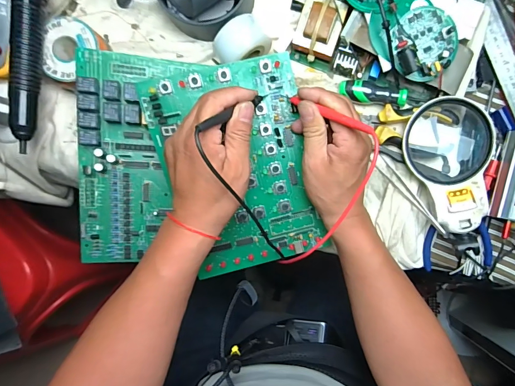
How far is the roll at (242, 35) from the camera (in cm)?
39.6
